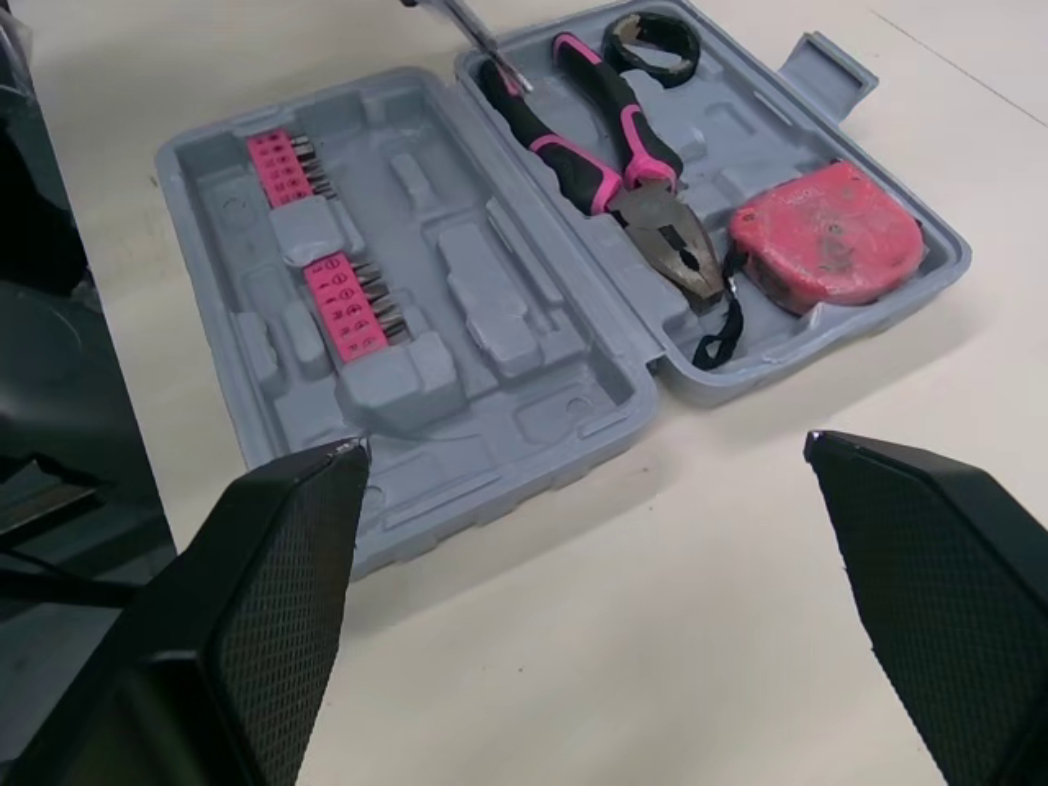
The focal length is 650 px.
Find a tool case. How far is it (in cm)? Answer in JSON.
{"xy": [544, 328], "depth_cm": 21.7}
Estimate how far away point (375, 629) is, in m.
0.178
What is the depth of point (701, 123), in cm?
27.7
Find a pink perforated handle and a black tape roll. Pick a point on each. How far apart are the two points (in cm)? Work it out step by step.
Pink perforated handle: pixel (347, 315), depth ≈ 21.5 cm
Black tape roll: pixel (660, 31), depth ≈ 30.3 cm
Gap in the image plane ≈ 18.9 cm
Depth gap = 30.3 − 21.5 = 8.8 cm
Straight-line distance = √(gap in the image plane² + depth gap²) = √(18.9² + 8.8²) = 20.8 cm
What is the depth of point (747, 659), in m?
0.177
